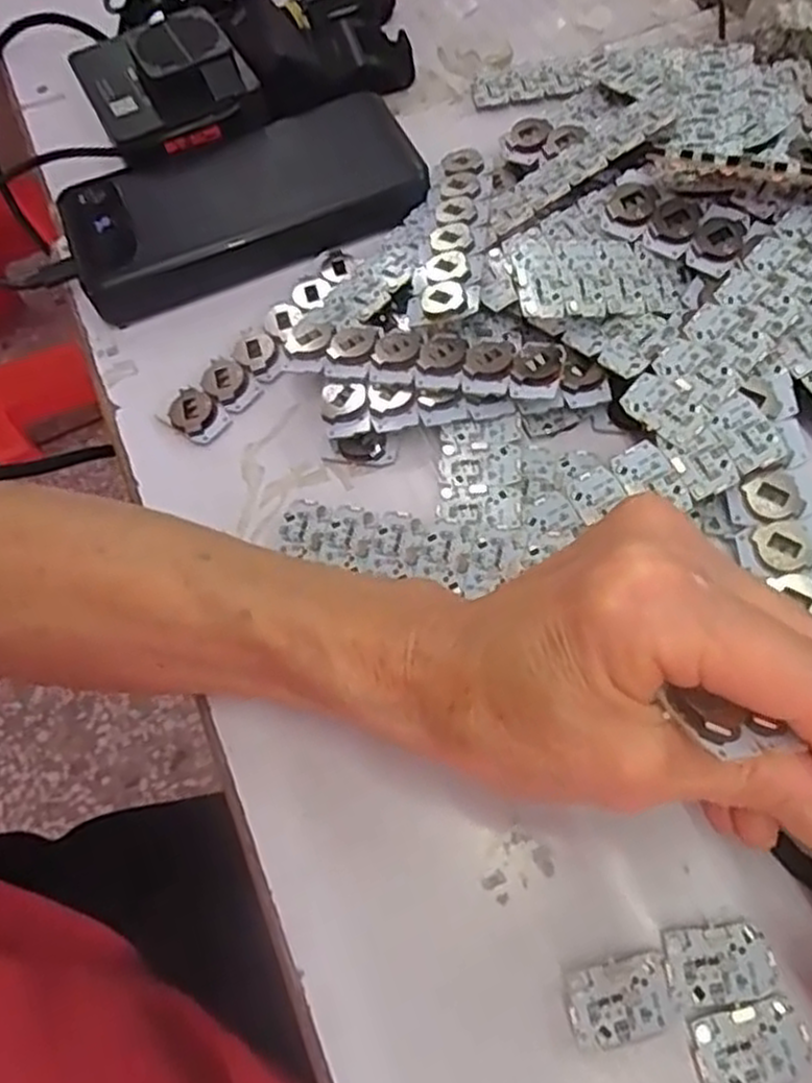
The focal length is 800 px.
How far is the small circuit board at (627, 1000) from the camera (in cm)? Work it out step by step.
Endpoints: (567, 1014), (671, 986)
True size: about 2.9 cm
Apparent size = sqrt((671 - 567)^2 + (1014 - 986)^2) = 108 px
Depth = focal length * true size / apparent size = 800 * 2.9 / 108 = 21.5 cm
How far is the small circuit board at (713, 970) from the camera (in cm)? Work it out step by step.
Endpoints: (669, 978), (773, 954)
True size: about 2.9 cm
Apparent size = sqrt((773 - 669)^2 + (978 - 954)^2) = 107 px
Depth = focal length * true size / apparent size = 800 * 2.9 / 107 = 21.7 cm
